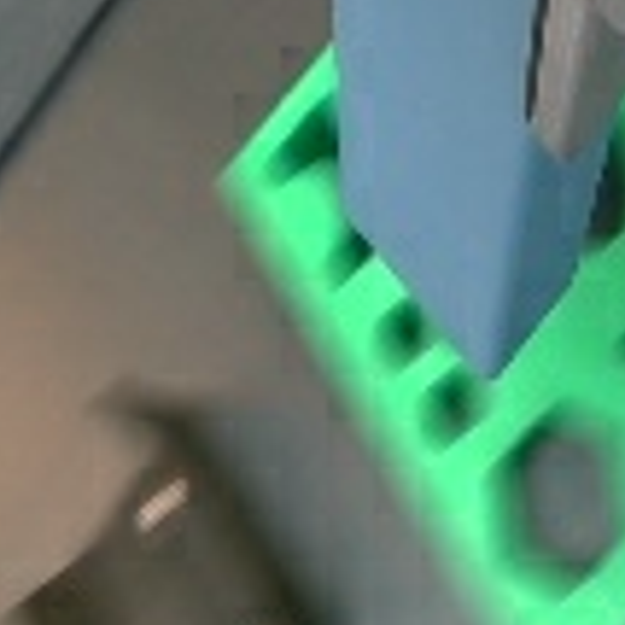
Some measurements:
Which is closer to the camera if you compare the spot at 476,143 and the spot at 61,341? Answer in a sentence.
The spot at 476,143 is nearer the lens.
What is the distance between the camera and the dark fixture at 172,610? Tell me briefly.
18.4 inches, roughly.
What is the distance between the dark fixture at 172,610 and the spot at 61,341, measured point to point? Tell me briefly.
~5.1 inches
Does the spot at 37,125 lie beyond 11 inches of the camera?
yes
what depth is the spot at 148,376 at
Answer in a sentence.
The spot at 148,376 sits about 19.5 inches away.
distance from camera to the spot at 289,405? Answer in a sentence.
The spot at 289,405 sits about 18.3 inches away.
